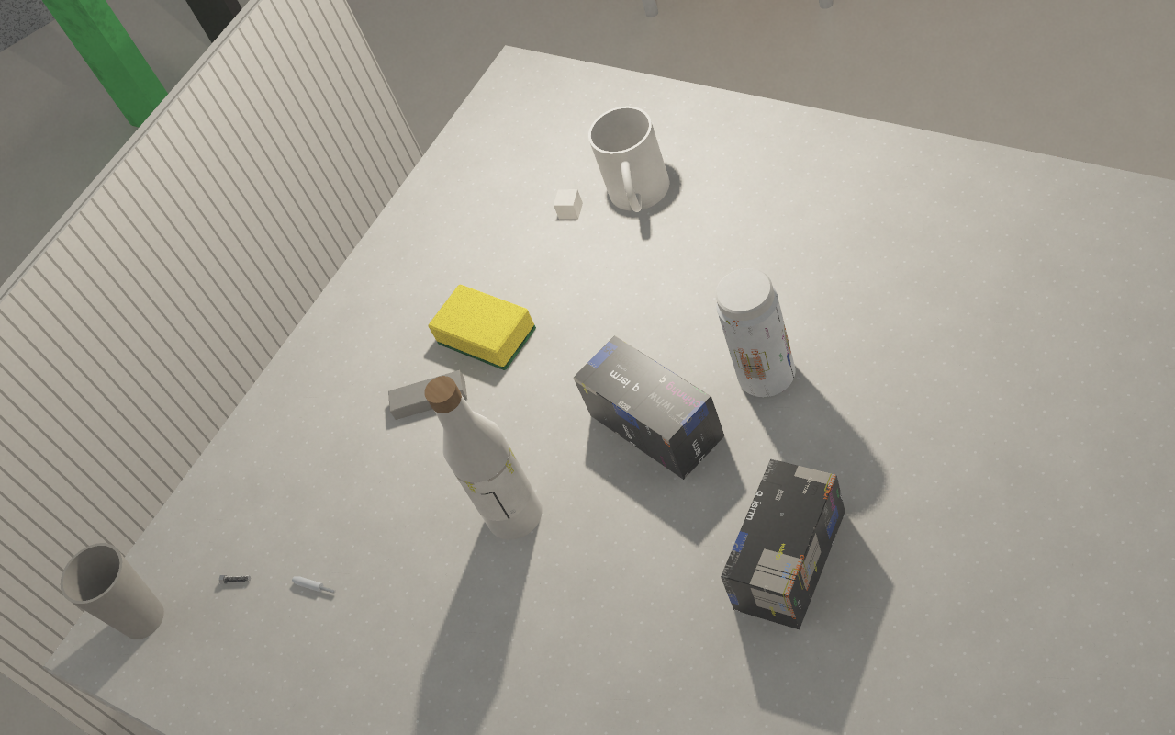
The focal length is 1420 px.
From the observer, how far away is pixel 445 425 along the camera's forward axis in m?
1.32

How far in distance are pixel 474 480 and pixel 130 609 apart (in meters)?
0.40

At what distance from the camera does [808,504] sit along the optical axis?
1.31 metres

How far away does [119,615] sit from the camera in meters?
1.45

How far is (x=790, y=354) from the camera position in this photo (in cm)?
145.5

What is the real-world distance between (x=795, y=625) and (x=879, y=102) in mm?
1682

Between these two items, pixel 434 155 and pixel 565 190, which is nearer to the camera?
pixel 565 190

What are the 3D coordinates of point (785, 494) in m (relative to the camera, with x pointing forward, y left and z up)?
(1.325, -0.185, -0.119)

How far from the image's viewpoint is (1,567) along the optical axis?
179.9 cm

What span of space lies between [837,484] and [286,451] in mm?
635

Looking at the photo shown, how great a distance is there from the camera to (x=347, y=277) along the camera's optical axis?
5.712ft

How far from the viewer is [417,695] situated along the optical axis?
1.38 metres

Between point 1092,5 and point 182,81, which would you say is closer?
point 182,81

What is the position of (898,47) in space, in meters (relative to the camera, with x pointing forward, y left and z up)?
(2.843, -0.622, 0.640)

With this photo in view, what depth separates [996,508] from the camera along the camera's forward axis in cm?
134.0

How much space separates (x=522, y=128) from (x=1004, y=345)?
0.69 meters

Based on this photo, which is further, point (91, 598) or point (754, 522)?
point (91, 598)

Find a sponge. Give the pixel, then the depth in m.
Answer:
(482, 326), 1.588 m
